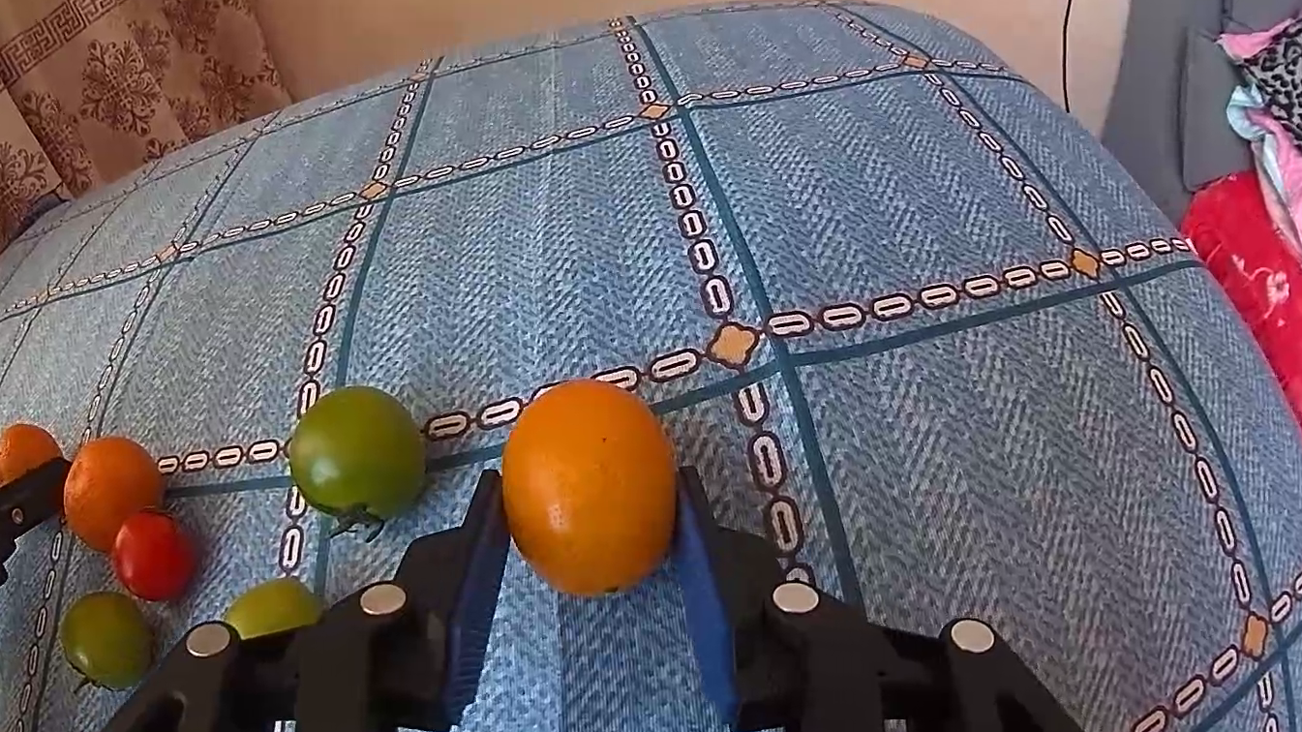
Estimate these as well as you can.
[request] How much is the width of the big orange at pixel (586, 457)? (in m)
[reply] 0.032 metres.
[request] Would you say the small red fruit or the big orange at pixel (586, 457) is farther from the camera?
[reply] The small red fruit.
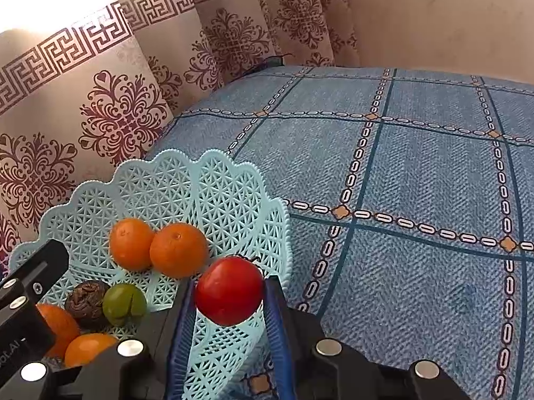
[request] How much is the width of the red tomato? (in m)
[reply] 0.023 metres.
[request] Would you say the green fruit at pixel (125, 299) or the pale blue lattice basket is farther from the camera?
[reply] The pale blue lattice basket.
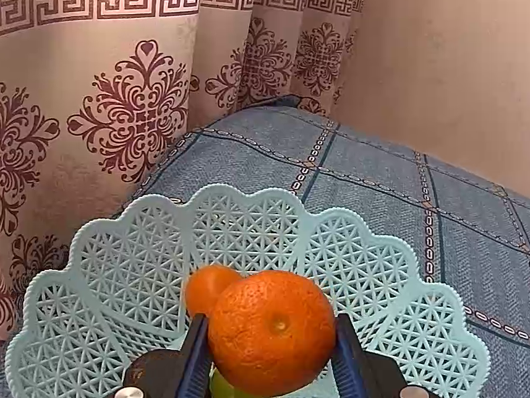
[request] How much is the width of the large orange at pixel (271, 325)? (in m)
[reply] 0.037 metres.
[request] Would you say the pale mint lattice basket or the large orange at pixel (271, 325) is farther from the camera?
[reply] The pale mint lattice basket.
